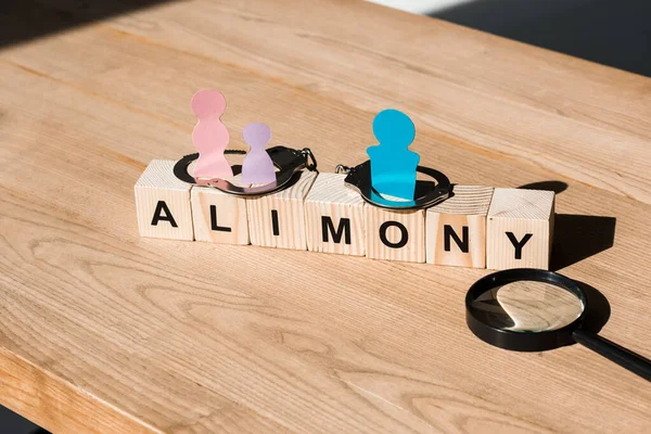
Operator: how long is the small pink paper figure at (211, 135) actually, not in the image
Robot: 6 cm
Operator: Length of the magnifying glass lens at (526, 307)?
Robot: 8 cm
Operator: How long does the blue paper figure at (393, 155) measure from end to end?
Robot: 6 cm
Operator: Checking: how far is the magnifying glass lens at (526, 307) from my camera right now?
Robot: 99 cm
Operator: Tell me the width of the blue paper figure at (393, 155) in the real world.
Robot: 3 cm
